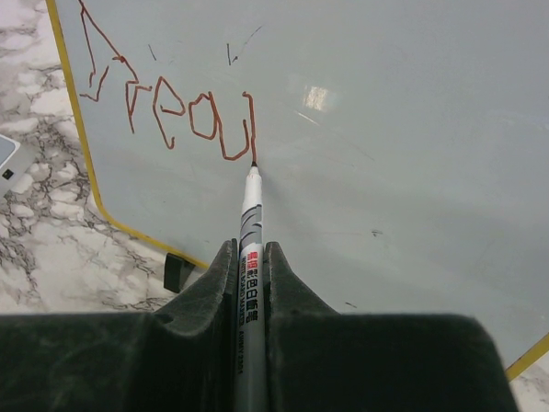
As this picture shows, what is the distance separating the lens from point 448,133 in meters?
0.139

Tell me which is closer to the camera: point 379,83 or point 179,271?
point 379,83

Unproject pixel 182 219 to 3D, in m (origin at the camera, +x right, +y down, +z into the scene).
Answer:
(-0.062, 0.009, 0.243)

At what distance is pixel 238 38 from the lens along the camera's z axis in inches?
6.05

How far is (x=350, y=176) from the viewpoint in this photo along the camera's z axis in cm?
16.9

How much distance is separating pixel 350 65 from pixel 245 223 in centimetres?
7.6

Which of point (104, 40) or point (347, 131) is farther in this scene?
point (104, 40)

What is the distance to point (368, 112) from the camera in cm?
14.8

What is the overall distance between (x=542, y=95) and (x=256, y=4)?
0.109 m

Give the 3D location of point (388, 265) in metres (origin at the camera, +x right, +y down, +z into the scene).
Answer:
(0.060, 0.031, 0.189)

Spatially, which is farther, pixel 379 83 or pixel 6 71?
pixel 6 71

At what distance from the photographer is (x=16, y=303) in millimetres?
281

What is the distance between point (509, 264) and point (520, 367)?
7.2 centimetres

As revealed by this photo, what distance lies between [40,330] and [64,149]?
36.7 cm

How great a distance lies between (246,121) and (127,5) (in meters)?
0.078

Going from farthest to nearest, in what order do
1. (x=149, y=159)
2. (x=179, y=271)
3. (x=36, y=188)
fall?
(x=36, y=188) > (x=179, y=271) > (x=149, y=159)

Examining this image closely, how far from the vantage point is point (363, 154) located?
160 mm

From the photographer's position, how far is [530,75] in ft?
0.387

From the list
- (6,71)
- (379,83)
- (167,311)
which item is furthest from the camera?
(6,71)

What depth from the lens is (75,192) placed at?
32.3 centimetres

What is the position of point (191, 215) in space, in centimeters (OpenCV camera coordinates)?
(-5.4, 0.6, 23.6)

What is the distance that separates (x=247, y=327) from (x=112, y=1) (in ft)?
0.542

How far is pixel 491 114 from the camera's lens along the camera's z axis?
0.424 feet
